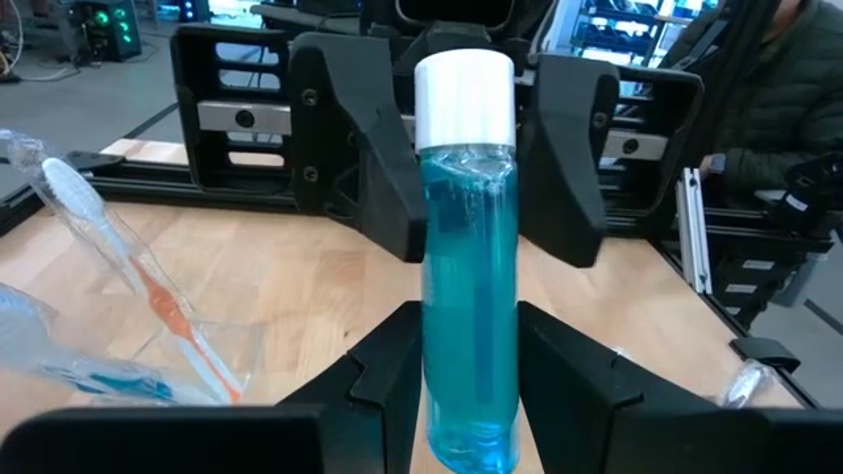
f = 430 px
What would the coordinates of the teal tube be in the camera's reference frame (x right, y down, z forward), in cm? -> (0.9, 0.5, 8.7)
